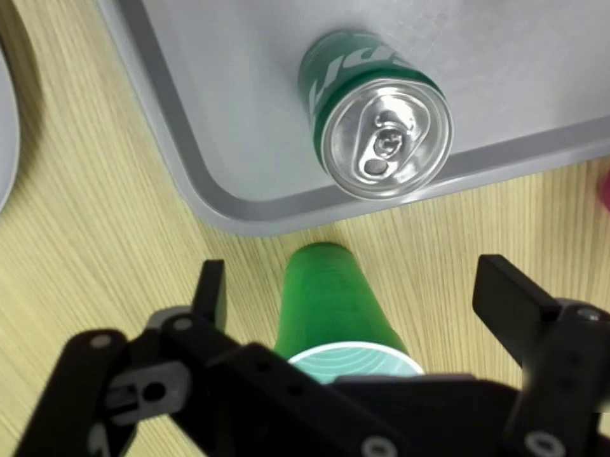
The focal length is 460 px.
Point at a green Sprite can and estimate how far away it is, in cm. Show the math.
Location: (382, 127)
Edge pixels: (311, 129), (441, 93)
Apparent size = sqrt((441 - 311)^2 + (129 - 93)^2) = 135 px
True size ≈ 5.2 cm
Depth = focal length * true size / apparent size = 460 * 5.2 / 135 = 17.7 cm
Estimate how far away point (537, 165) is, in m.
0.292
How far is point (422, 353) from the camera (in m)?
0.400
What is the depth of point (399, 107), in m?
0.181
